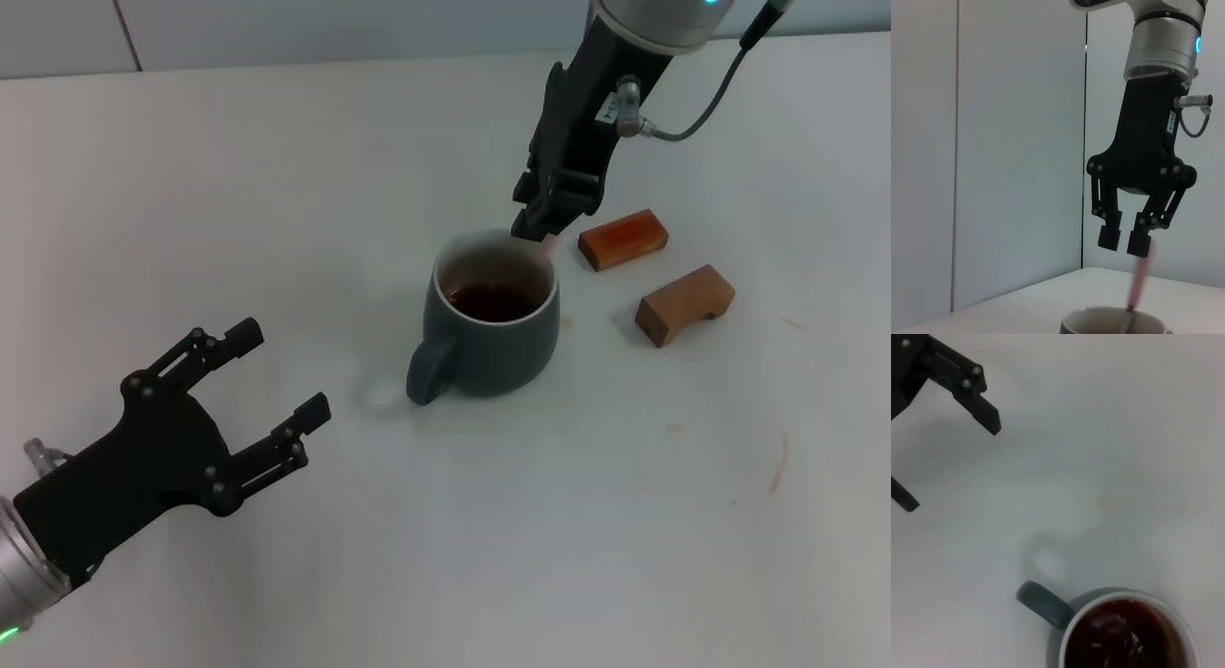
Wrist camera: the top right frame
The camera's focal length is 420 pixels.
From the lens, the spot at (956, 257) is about 23.8 in away.
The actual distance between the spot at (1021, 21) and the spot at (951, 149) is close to 10.9 in.
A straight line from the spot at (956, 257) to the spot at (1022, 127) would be 9.9 in long.
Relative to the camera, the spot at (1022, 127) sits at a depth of 28.9 in.
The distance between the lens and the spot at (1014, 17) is 27.8 in.
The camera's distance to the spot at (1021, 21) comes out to 28.5 in.
